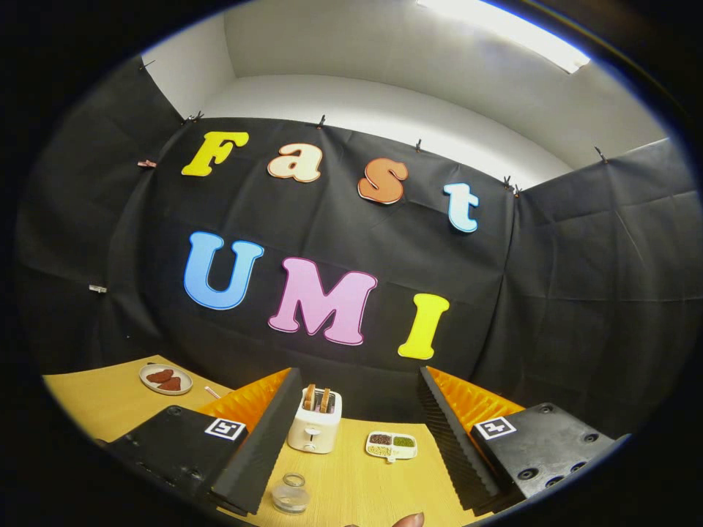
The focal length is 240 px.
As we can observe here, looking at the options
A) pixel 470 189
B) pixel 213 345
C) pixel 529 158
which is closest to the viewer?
pixel 213 345

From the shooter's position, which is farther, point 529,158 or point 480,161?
point 529,158

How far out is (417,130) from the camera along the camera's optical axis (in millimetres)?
1213

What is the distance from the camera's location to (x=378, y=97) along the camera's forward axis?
1.29 metres

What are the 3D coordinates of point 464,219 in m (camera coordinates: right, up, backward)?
(0.477, 0.217, -0.927)

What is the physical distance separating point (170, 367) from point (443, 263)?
1177 mm

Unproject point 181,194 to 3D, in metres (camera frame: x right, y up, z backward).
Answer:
(-0.802, 0.382, -0.883)

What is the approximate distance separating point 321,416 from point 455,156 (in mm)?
1460

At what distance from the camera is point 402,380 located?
0.78 m

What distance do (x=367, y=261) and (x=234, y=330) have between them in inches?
22.54

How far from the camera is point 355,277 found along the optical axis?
2.765ft

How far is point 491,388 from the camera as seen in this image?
743 mm

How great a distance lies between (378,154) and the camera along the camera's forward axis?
98.0cm

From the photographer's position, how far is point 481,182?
0.99m

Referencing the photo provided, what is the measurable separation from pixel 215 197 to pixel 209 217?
11.1 cm

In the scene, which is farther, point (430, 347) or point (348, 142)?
point (348, 142)

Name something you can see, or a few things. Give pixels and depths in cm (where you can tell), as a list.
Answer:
- white toaster (315, 424): 42.1 cm
- plate (165, 379)
- wooden table (356, 476)
- small clear glass cup (290, 494)

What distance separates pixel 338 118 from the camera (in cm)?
116.5
